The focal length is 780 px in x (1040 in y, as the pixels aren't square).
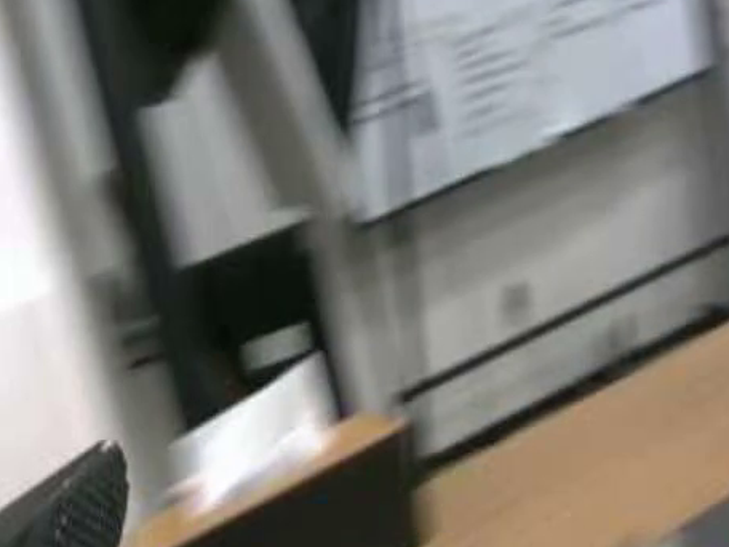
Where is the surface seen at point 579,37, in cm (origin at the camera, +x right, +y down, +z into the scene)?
(73.7, -59.9, 271.3)

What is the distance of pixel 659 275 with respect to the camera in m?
3.038

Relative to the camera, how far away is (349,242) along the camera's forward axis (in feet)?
8.881

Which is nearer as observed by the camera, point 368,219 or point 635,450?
point 635,450

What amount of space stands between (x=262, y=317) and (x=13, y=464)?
2186 mm

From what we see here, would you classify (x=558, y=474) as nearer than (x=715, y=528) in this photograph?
No

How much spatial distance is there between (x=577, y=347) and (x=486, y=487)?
2.417 meters

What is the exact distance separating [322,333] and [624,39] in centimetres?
130.2

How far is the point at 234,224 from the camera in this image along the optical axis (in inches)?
108.31

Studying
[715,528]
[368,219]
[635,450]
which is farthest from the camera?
[368,219]

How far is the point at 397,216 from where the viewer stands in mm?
2748

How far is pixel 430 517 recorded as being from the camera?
64.1 cm

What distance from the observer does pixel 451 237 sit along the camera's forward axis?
2.805 metres

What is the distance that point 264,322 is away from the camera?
2738 millimetres

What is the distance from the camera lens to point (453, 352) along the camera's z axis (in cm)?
283.6

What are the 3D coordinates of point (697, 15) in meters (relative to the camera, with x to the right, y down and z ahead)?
(1.199, -0.691, 2.843)

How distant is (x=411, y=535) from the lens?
58.9 cm

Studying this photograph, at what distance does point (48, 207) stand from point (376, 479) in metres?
0.309

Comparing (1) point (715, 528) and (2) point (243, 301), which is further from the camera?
(2) point (243, 301)

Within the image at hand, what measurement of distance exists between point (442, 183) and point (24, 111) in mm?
2072

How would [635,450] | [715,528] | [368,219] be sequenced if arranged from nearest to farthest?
[715,528]
[635,450]
[368,219]

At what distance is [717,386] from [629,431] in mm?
88

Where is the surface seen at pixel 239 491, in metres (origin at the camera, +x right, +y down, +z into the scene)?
(-0.094, 0.123, 0.580)
